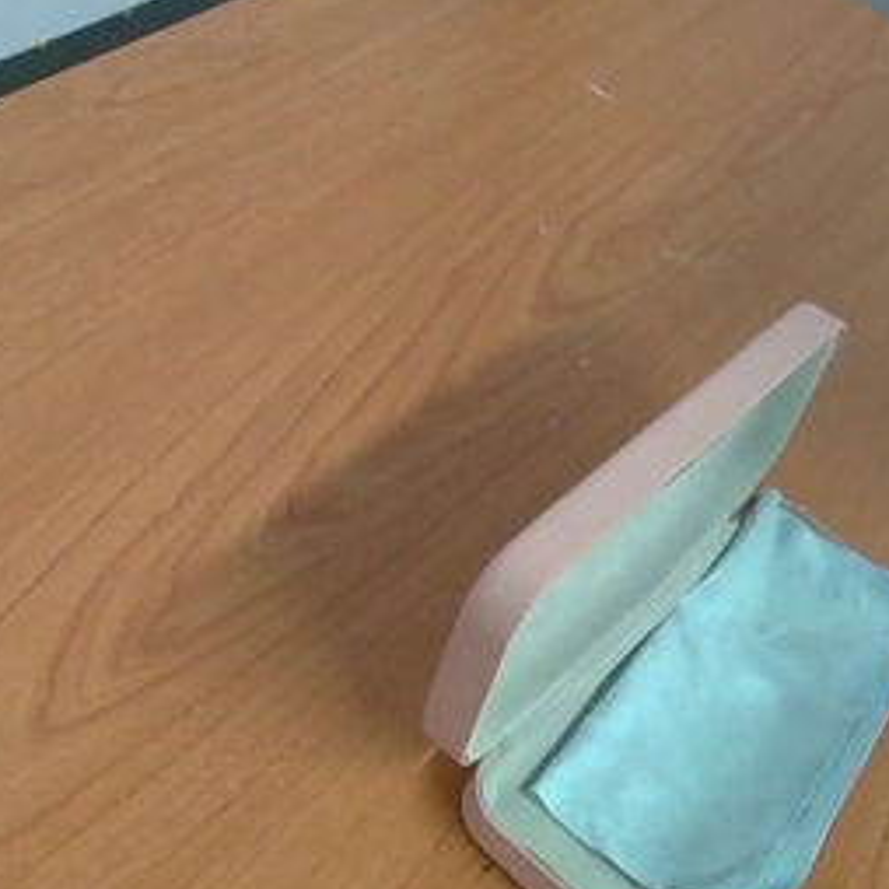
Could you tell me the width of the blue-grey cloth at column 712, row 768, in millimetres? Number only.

66

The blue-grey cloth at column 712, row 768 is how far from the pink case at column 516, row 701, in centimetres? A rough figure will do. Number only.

7

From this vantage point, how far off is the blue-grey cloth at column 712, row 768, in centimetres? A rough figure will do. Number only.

37

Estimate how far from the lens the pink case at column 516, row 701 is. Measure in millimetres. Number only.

335

